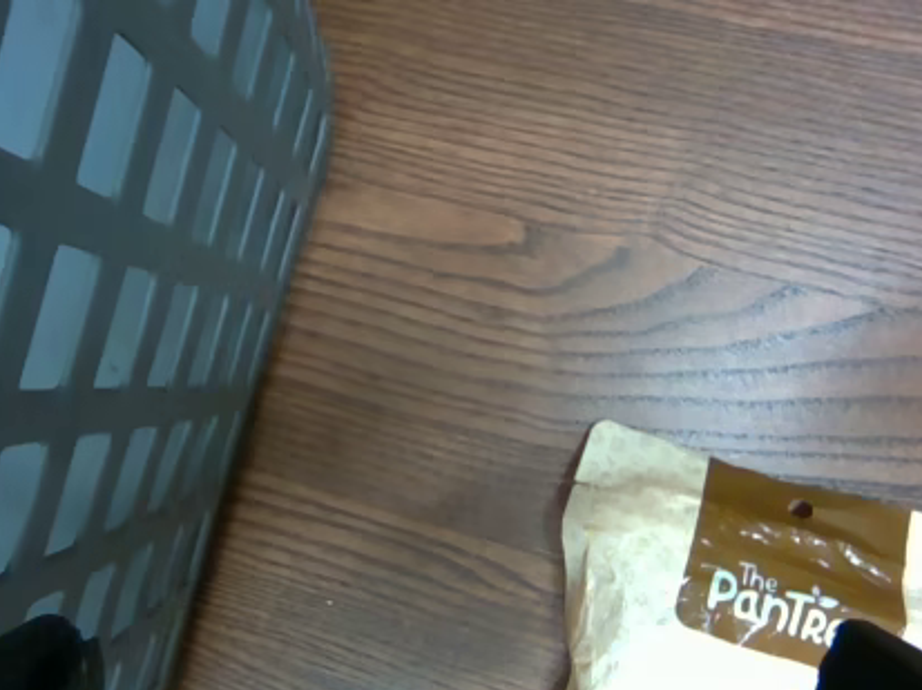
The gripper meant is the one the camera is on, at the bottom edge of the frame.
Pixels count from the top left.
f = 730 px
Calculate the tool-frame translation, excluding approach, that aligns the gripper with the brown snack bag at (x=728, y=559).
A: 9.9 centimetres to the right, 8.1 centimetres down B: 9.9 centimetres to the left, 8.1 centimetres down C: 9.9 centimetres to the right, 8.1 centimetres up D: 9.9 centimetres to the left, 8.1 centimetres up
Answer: A
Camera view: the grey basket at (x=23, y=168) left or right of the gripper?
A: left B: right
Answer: A
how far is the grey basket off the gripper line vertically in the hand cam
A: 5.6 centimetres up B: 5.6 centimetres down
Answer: A
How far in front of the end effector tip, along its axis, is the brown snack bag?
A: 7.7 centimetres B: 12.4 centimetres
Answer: B
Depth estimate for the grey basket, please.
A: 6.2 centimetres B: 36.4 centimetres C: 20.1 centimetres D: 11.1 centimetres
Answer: D
